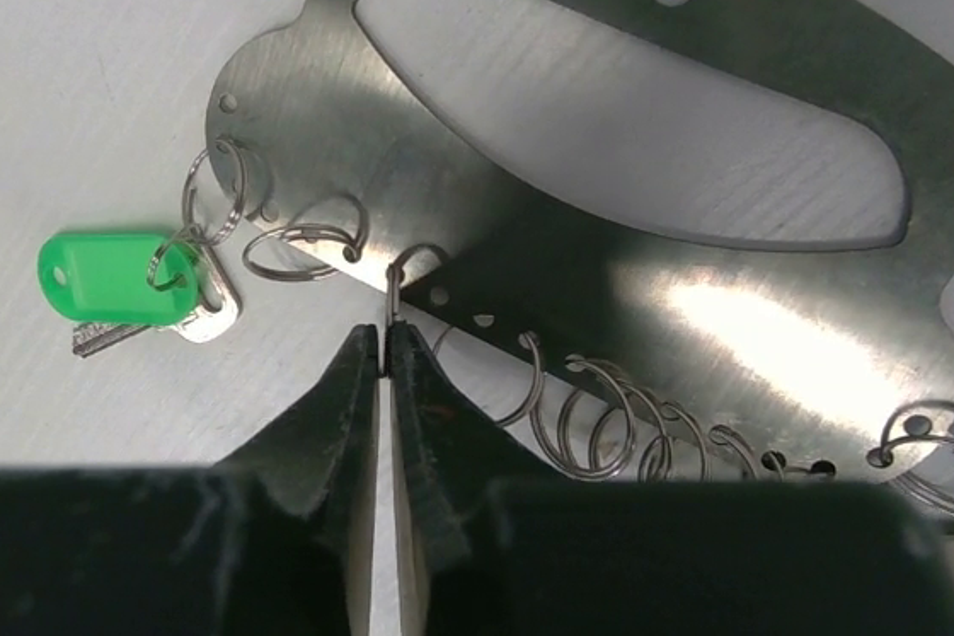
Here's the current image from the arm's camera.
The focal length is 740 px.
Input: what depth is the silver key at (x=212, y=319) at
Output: 17.4 cm
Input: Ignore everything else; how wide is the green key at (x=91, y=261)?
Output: 2.2 cm
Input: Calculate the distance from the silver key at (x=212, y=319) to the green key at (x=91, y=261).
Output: 3.2 cm
